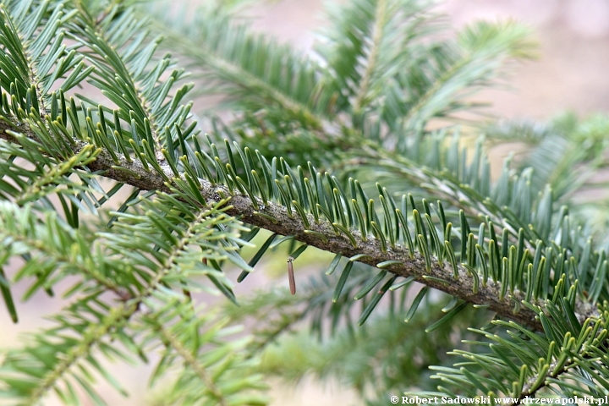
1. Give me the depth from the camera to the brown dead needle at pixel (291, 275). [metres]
0.312 metres
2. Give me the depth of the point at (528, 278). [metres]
0.306 metres
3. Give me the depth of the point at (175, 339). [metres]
0.237 metres
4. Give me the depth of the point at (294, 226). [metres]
0.294 metres
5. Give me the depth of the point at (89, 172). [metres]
0.276 metres
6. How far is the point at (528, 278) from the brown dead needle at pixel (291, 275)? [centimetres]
10.0 centimetres
